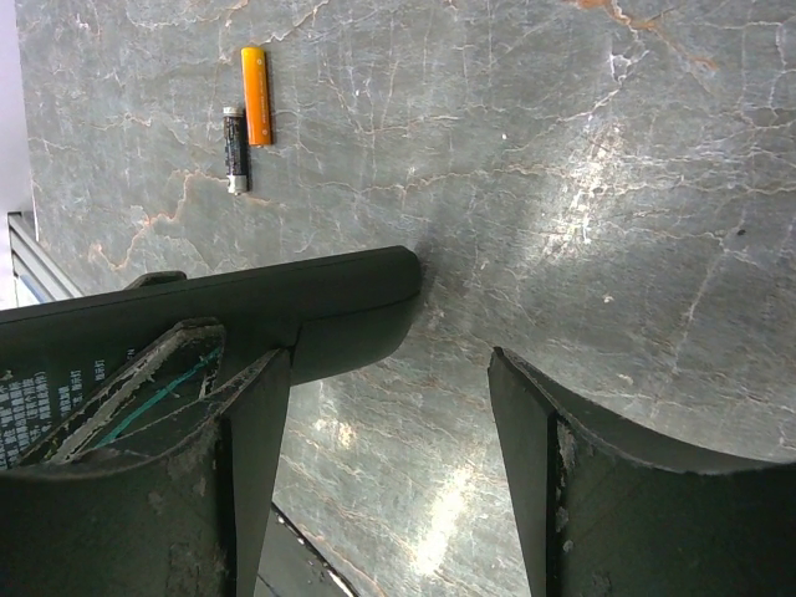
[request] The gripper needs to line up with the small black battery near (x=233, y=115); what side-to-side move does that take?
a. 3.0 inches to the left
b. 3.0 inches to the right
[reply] a.
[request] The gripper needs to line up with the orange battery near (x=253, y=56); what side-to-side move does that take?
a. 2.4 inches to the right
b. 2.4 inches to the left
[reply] b.
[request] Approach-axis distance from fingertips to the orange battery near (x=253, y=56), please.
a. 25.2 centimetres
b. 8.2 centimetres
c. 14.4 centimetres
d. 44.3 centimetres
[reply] c.
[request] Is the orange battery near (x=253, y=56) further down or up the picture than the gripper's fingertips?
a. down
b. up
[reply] b.
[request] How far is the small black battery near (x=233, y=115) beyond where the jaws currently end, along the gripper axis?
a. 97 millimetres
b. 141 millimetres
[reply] b.
